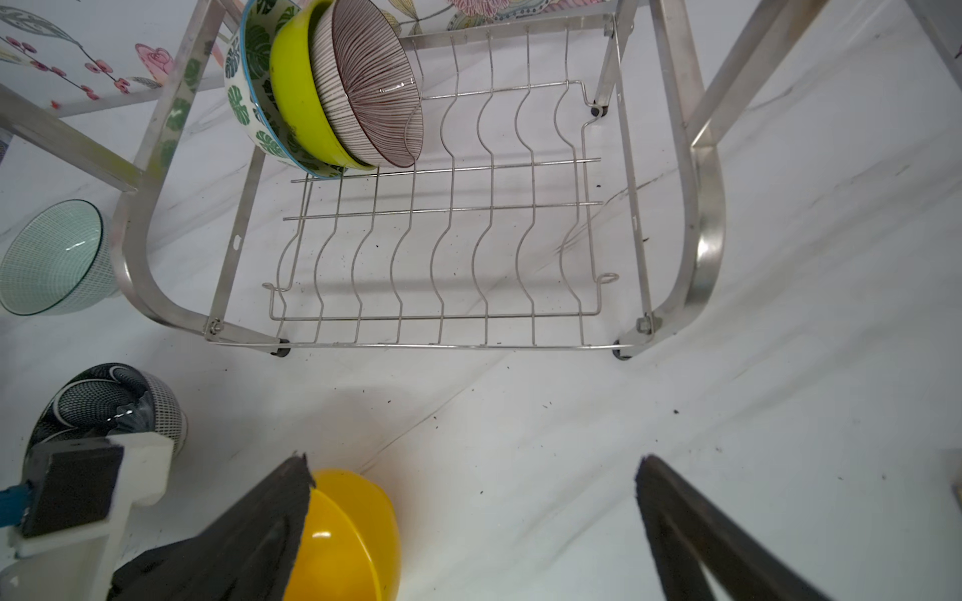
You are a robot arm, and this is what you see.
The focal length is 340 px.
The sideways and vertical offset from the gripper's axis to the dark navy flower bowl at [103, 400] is 32 cm left and 13 cm down.
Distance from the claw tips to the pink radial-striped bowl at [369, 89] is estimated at 31 cm.
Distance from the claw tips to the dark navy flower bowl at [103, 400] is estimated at 38 cm.
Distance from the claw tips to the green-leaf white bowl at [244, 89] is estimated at 26 cm.
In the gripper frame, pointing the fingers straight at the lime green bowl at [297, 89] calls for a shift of 11 cm left and 10 cm up.
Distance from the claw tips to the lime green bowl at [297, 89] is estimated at 24 cm.
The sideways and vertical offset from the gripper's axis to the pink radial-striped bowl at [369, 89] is 8 cm left and 10 cm up.
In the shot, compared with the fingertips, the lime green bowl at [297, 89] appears higher.
